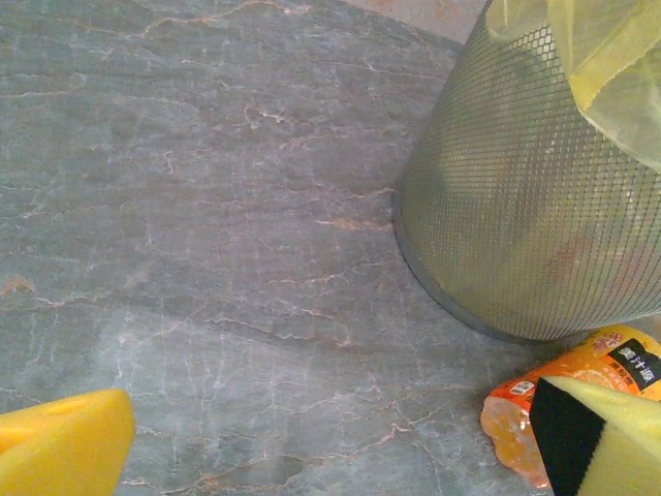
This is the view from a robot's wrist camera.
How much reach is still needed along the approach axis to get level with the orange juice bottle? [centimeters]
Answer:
14.9 centimetres
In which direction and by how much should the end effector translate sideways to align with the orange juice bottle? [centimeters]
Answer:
19.7 centimetres to the right
